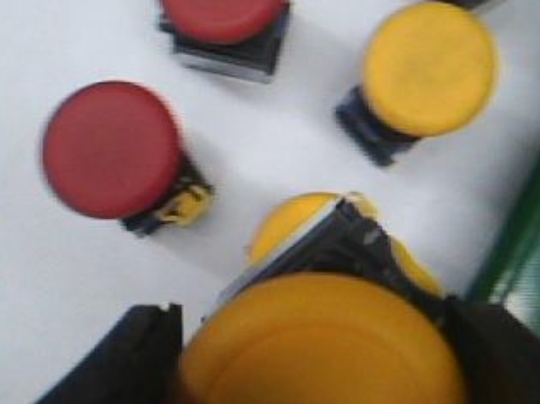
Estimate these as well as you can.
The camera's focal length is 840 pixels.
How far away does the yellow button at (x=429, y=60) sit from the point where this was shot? 23.2 cm.
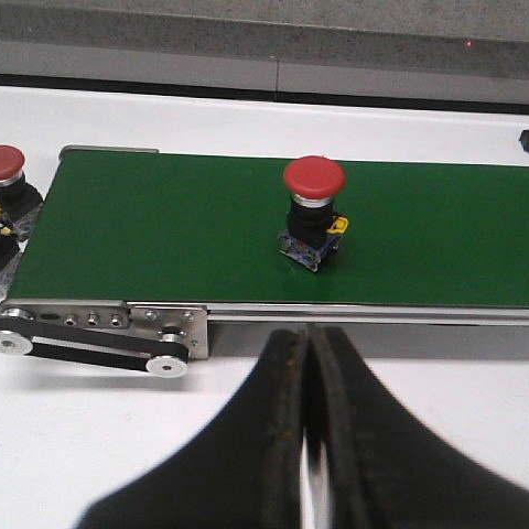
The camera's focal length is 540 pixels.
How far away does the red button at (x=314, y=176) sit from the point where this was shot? 33.6 cm.
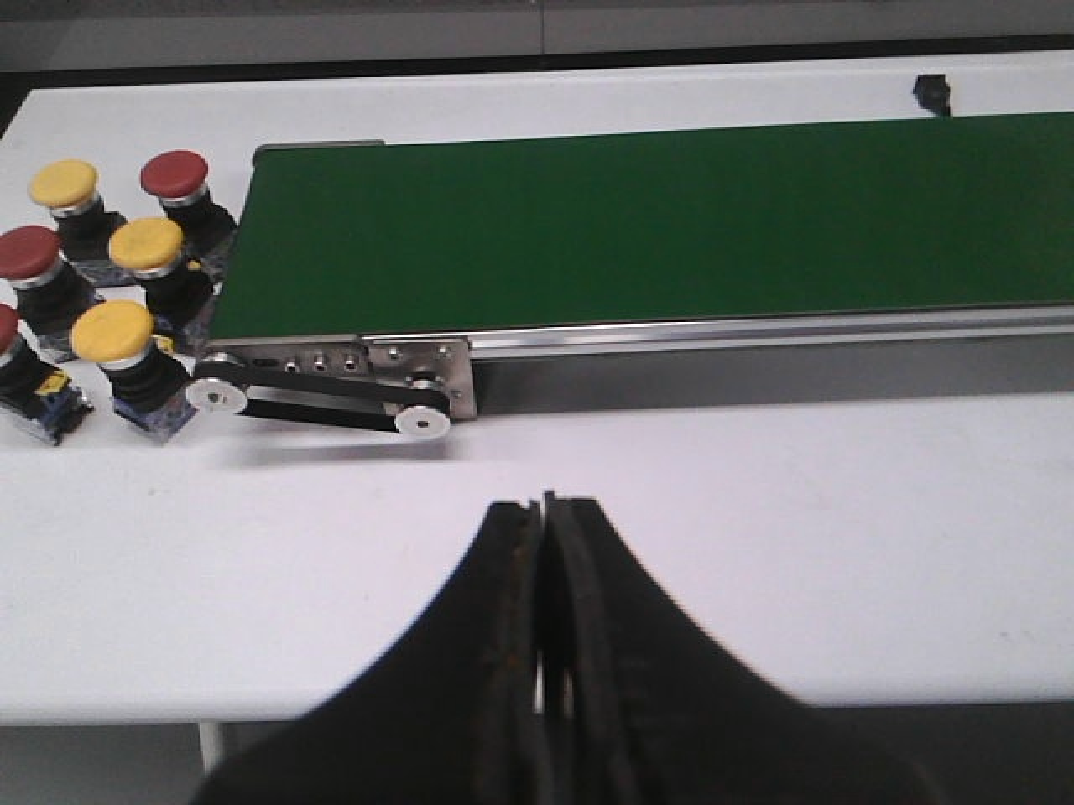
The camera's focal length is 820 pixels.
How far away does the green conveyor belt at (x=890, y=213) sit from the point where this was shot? 44.0 cm.
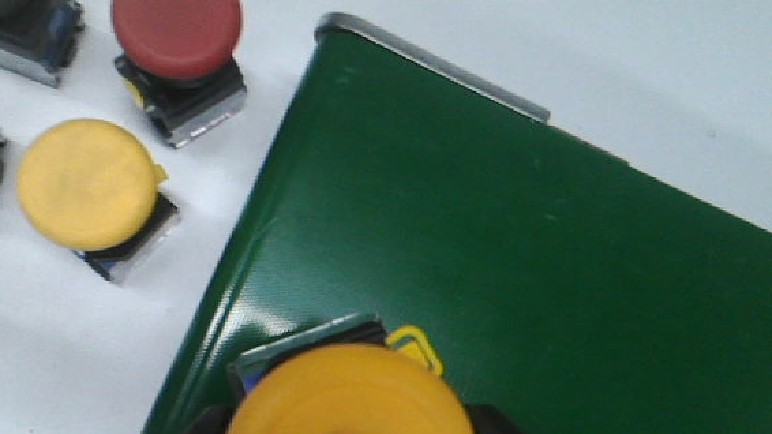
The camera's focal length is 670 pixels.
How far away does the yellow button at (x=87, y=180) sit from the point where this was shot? 18.9 cm.
